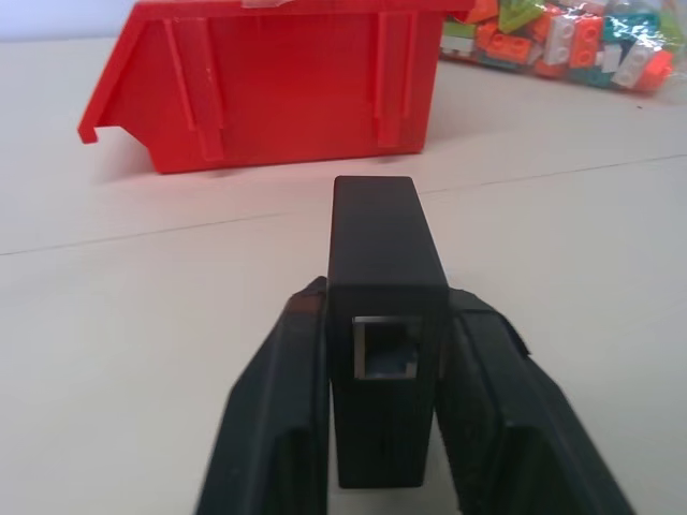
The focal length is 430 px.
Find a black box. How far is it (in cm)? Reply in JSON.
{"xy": [384, 312], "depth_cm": 7.2}
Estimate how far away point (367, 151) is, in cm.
23.7
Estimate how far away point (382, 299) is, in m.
0.071
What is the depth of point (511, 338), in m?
0.069
